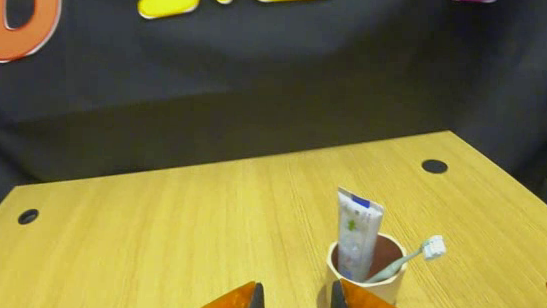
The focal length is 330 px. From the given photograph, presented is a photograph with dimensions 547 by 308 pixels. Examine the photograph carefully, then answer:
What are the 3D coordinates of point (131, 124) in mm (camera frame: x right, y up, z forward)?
(-181, 42, 376)

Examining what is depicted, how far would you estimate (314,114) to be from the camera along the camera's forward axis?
0.395 metres

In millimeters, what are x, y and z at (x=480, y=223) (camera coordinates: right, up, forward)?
(241, -93, 310)

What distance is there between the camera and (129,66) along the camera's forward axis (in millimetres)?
335

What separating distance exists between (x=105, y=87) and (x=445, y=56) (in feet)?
1.446

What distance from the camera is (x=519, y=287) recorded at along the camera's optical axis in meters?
0.226

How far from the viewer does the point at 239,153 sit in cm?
41.8

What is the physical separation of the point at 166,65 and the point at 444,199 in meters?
0.380

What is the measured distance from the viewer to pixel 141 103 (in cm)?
36.2

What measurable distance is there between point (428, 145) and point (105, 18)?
48.0 cm

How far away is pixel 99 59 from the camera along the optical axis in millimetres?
325

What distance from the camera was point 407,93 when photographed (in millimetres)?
393

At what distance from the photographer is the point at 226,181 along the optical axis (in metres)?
0.419

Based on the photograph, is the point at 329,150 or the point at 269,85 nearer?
the point at 269,85

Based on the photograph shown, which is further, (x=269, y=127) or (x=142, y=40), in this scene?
(x=269, y=127)

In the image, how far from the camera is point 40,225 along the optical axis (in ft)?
1.174

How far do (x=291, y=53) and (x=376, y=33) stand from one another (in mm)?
106

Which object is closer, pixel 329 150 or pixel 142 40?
pixel 142 40

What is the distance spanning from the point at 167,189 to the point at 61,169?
0.578ft

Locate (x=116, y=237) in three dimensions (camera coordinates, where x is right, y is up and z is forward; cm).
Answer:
(-19.6, -11.5, 35.0)

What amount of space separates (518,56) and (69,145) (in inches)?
27.39
